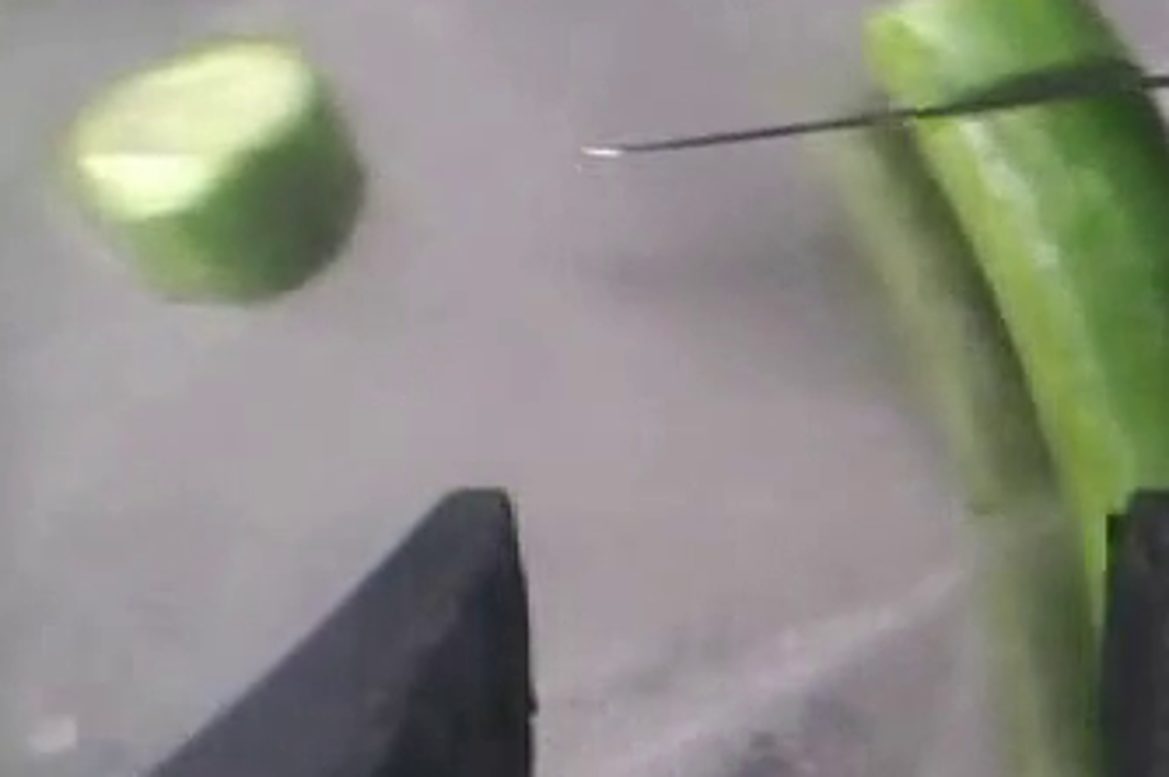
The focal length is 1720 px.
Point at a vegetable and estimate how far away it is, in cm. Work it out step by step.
Position in the image: (218, 173)
Endpoints: (108, 234), (340, 118)
Size in the image = sqrt((340 - 108)^2 + (234 - 118)^2) = 259 px
True size ≈ 2.6 cm
Distance = focal length * true size / size in the image = 1720 * 2.6 / 259 = 17.3 cm
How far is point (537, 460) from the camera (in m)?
0.180
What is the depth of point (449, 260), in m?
0.186
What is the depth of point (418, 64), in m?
0.193
